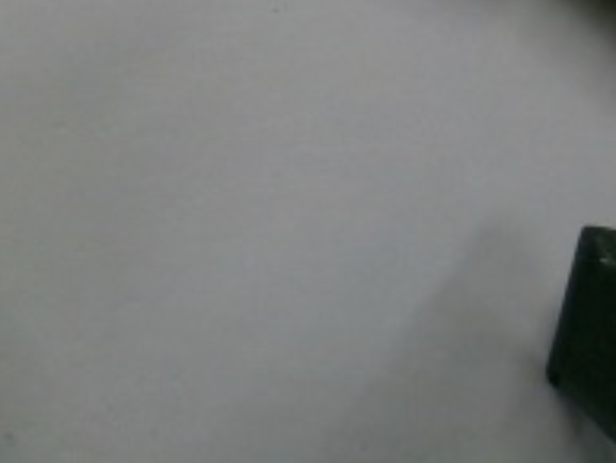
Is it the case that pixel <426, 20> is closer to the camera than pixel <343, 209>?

no

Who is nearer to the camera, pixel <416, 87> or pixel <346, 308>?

pixel <346, 308>

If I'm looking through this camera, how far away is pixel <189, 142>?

11.2 centimetres

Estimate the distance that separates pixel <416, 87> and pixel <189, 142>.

4.1 centimetres

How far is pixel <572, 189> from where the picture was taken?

12.2 centimetres

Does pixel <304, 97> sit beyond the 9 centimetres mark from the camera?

yes

